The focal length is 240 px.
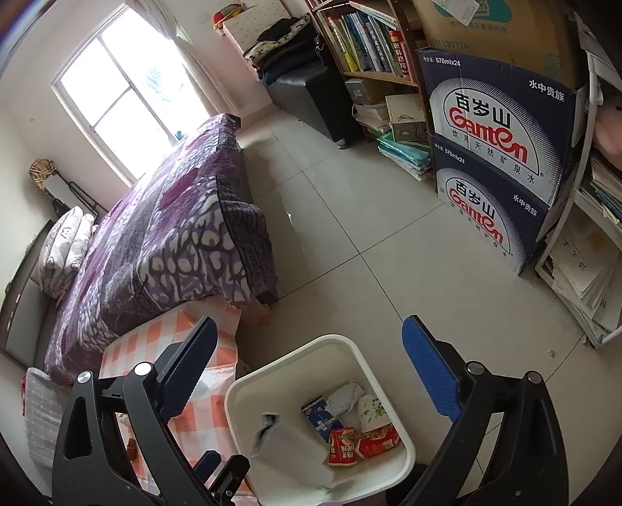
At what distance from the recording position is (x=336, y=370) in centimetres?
36.8

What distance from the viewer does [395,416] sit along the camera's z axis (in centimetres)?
21.1

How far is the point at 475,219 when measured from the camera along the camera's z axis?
20.85 inches

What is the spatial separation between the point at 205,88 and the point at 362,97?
5.528ft

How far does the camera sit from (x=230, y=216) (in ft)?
1.644

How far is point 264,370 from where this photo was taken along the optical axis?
0.309 m

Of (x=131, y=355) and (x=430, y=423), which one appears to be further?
(x=131, y=355)

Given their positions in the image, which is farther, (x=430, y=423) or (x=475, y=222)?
(x=475, y=222)

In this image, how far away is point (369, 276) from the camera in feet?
2.083

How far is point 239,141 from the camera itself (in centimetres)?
188.1

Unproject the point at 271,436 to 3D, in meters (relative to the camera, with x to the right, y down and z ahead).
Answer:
(-0.068, 0.311, 0.320)

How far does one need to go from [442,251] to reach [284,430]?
1.877ft

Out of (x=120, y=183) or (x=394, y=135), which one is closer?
(x=394, y=135)

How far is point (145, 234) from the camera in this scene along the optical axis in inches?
23.36

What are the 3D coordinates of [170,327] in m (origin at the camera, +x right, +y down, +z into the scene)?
(-0.318, 0.165, 0.459)

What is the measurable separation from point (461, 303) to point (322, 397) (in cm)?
38.5

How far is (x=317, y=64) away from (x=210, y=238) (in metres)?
1.076

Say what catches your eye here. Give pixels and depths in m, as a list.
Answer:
- small blue carton [319, 419]: 0.425 m
- bin [330, 342]: 0.306 m
